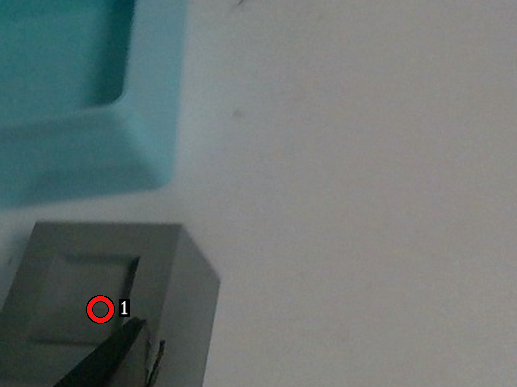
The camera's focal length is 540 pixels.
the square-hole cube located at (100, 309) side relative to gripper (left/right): left
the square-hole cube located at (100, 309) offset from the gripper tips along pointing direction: 141 millimetres
